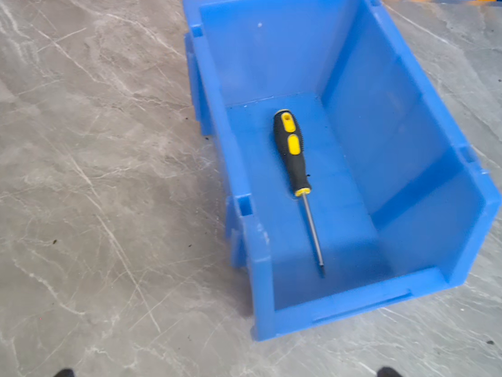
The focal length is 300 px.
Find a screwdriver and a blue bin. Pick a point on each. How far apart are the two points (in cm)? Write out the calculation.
Screwdriver: at (288, 133), depth ~ 29.4 cm
Blue bin: at (300, 46), depth ~ 28.5 cm
Gap across the image ~ 7.5 cm
Depth gap = 29.4 - 28.5 = 0.9 cm
Total distance = sqrt(gap across the image**2 + depth gap**2) = sqrt(7.5**2 + 0.9**2) = 7.6 cm
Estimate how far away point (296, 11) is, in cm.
25.5
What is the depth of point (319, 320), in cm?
20.9
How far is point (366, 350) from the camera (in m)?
0.250
